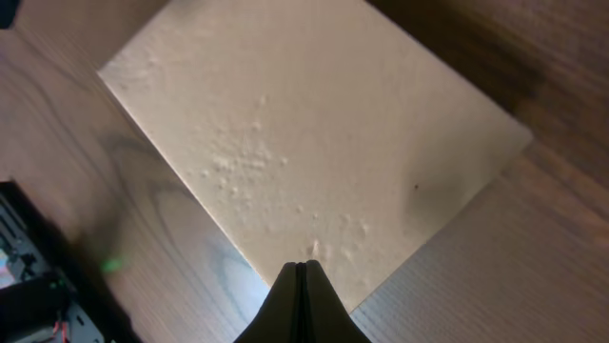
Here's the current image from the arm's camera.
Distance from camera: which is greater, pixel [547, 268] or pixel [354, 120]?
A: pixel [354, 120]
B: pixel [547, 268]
B: pixel [547, 268]
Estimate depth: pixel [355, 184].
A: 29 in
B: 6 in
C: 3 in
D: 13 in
B: 6 in
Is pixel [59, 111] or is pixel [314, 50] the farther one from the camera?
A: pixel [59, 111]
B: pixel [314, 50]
A: pixel [59, 111]
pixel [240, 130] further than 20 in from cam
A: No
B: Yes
A: No
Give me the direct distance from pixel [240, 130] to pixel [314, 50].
2 in.
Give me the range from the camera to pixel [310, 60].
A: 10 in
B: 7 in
B: 7 in
